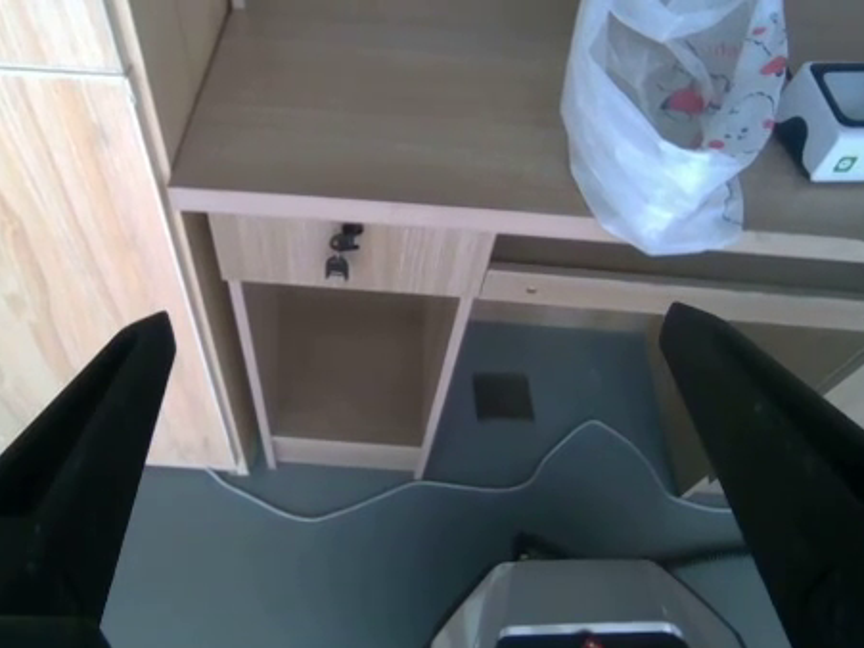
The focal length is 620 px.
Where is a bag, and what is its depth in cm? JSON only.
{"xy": [677, 60], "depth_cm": 69.9}
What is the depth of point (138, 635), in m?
1.012
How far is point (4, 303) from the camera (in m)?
0.739
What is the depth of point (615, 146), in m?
0.539
